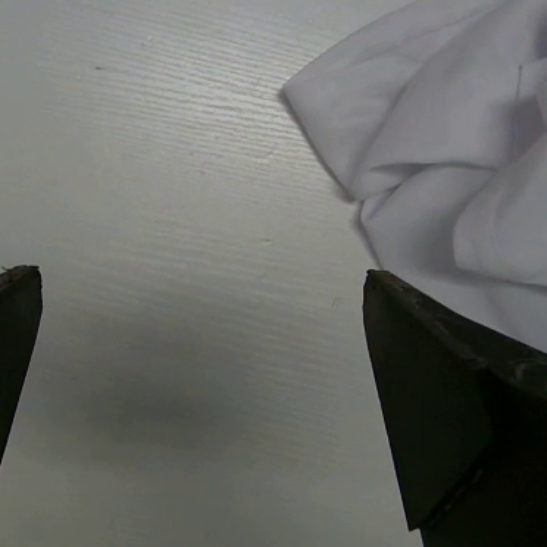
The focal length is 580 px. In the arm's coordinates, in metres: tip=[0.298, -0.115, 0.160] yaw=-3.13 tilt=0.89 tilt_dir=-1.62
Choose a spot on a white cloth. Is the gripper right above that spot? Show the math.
White cloth: pixel (510, 122)
Spot straight below the gripper: (191, 249)
Gap right in the picture ≈ 0.142 m
Gap up in the picture ≈ 0.059 m
Picture right, in the arm's axes = (cos(yaw), sin(yaw)) = (cos(-3.13), sin(-3.13)) = (-1.000, -0.012)
Picture up, in the arm's axes = (-sin(yaw), cos(yaw)) = (0.012, -1.000)
Move = gap right * picture right + gap up * picture up = 0.142 * (-1.000, -0.012) + 0.059 * (0.012, -1.000) = (-0.141, -0.061) m
Target = tip + move = (0.298, -0.115) + (-0.141, -0.061) = (0.157, -0.176) m
Distance to move = sqrt((-0.141)^2 + (-0.061)^2) = 0.154 m
Lined up (within 0.02 m)? 0.154 >= 0.02, so no
